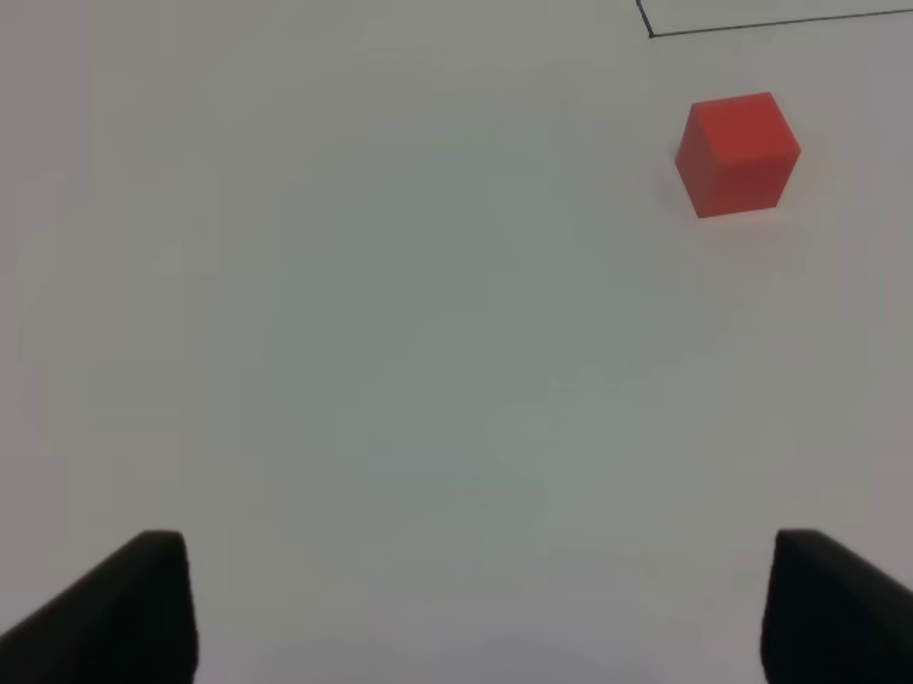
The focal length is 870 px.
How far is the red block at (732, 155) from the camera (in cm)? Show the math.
Real size ≈ 5.7 cm
Edges: (676, 164), (798, 145)
Size in the image = √((798 − 676)² + (164 − 145)²) = 123 px
Depth = focal length × real size / size in the image = 870 × 5.7 / 123 = 40.3 cm
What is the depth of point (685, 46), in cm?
48.0
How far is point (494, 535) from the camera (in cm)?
33.0
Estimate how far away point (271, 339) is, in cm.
38.1
